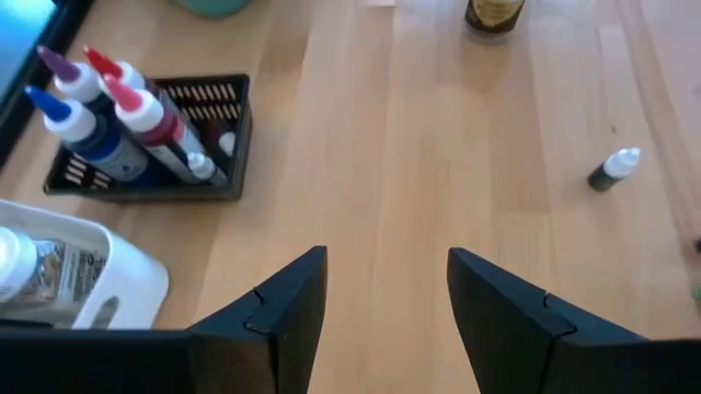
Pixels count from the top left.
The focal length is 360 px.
Should you shift left or right to be lined up with the white lid at pixel 18,247? Format: JSON
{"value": "left"}

what in-plane offset gets the end effector aligned with the black basket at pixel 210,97 in the wrist cam view
Answer in inches. Format: JSON Use signs: + is right and down.
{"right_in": -5.6, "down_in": -1.3}

Lateral offset direction of the white bin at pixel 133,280 relative to the TCP: left or right? Format: JSON
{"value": "left"}

